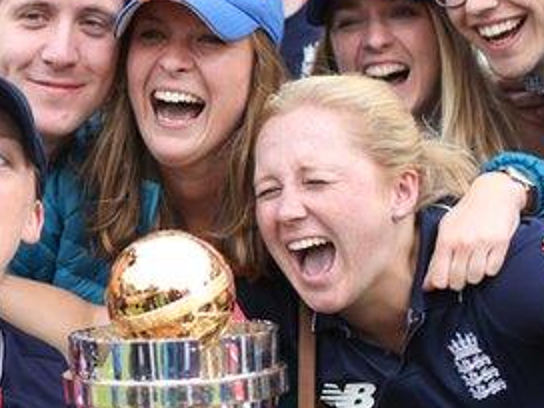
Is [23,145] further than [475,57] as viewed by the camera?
No

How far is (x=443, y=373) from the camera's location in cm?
349

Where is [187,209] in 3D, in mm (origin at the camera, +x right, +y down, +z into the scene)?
(-215, 13, 4031)

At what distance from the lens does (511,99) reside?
4.28 m

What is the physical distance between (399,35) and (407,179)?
728 millimetres

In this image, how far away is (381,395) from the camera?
3.55 m

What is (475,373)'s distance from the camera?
347 centimetres

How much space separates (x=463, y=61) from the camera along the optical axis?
420cm

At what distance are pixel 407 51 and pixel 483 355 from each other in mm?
1032

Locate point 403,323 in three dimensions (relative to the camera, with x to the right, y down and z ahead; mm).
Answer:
(291, 266, 3586)

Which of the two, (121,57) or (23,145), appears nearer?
(23,145)

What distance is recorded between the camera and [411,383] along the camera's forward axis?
3511 mm

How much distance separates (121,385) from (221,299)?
0.28 metres

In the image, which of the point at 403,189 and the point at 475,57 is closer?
the point at 403,189

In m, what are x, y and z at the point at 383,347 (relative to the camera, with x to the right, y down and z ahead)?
(0.25, 0.33, 3.65)

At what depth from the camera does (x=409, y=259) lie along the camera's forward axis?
11.8 ft

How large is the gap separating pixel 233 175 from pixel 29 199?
690mm

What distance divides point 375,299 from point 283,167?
37 cm

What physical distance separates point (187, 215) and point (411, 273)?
703 millimetres

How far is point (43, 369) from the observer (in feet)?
11.4

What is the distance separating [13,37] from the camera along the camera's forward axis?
13.0 feet
